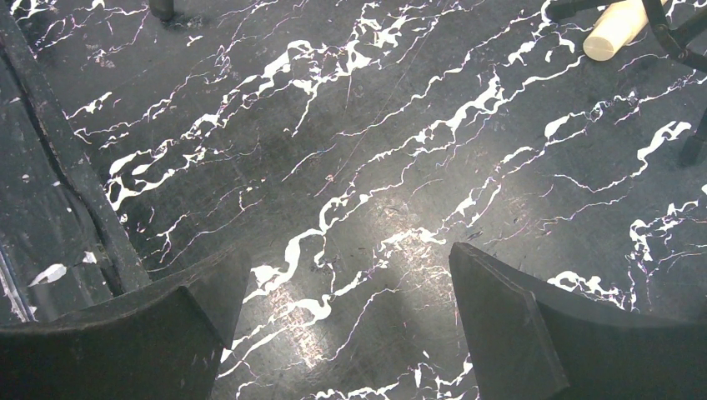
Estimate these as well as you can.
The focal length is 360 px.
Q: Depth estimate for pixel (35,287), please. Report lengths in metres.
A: ~0.288 metres.
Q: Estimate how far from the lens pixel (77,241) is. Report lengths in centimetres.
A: ~29.6 centimetres.
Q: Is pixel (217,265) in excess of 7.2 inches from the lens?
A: Nope.
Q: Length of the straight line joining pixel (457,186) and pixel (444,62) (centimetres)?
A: ~11.0 centimetres.
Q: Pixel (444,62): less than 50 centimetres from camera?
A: Yep.
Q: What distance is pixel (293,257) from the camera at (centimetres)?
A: ~28.2 centimetres.
